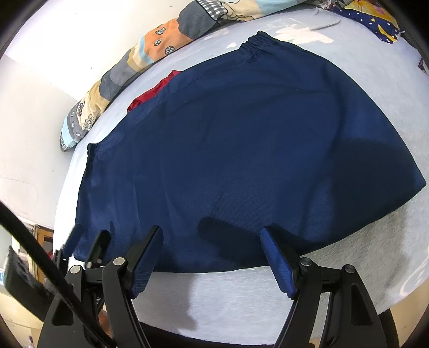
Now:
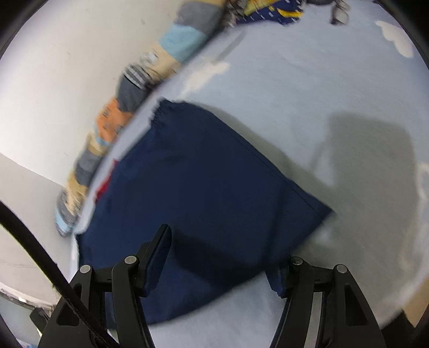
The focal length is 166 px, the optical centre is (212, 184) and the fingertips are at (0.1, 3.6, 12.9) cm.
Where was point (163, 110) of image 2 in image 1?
[264, 41]
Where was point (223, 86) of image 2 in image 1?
[331, 53]
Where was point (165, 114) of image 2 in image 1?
[268, 45]
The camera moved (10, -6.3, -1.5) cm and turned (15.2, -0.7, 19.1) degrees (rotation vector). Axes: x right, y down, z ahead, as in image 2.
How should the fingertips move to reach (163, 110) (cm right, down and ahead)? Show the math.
In image 1: (264, 41)
Lens distortion: too large to triangulate
Depth ≈ 25.6 cm
Right of the camera ≈ -8.5 cm
Down from the camera ≈ -12.7 cm
From the fingertips = (right, down, depth) − fingertips = (-8.5, -12.7, 25.6) − (0.1, 3.6, 12.9) = (-8.6, -16.3, 12.7) cm
Would the fingertips close on that exact spot? no
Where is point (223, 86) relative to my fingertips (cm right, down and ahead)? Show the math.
In image 1: (331, 53)
Lens distortion: too large to triangulate
Depth ≈ 20.2 cm
Right of the camera ≈ 1.5 cm
Down from the camera ≈ -13.7 cm
From the fingertips = (right, down, depth) − fingertips = (1.5, -13.7, 20.2) − (0.1, 3.6, 12.9) = (1.4, -17.3, 7.3) cm
Would the fingertips close on that exact spot? no
